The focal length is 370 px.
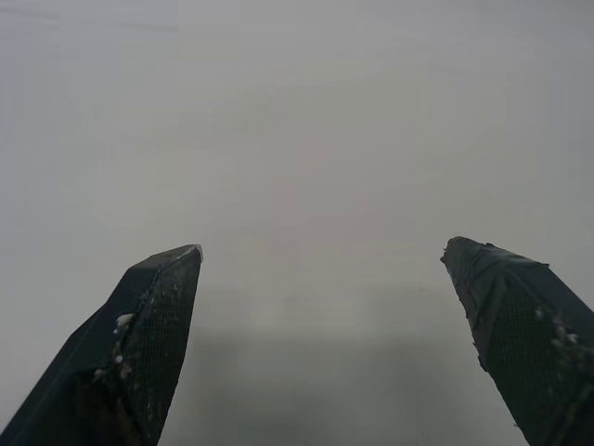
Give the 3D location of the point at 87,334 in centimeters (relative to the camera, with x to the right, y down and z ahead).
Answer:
(-3.5, 1.8, 6.1)

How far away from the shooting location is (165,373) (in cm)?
7.4

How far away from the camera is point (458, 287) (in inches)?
3.80

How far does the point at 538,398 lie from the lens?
0.216 ft

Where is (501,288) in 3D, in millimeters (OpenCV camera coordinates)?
(43, 13, 76)

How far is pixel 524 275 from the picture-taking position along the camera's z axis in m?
0.072

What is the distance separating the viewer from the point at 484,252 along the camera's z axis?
0.283 ft

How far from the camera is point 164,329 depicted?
0.241ft

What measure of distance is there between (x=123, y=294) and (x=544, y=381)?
78 mm

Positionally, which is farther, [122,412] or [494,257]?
[494,257]

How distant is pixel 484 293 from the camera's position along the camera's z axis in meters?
0.082

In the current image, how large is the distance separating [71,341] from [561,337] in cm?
8.2

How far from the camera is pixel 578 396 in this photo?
60 mm

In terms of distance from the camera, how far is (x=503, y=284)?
2.98 inches

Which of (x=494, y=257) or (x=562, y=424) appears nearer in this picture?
(x=562, y=424)

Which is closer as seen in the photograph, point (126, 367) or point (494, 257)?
point (126, 367)

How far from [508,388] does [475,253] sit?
0.099 ft

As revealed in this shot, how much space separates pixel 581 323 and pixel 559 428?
1.8 centimetres

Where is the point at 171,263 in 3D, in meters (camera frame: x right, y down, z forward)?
(-0.027, 0.008, 0.080)

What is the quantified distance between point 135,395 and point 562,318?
0.074 metres

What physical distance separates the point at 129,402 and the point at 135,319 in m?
0.014
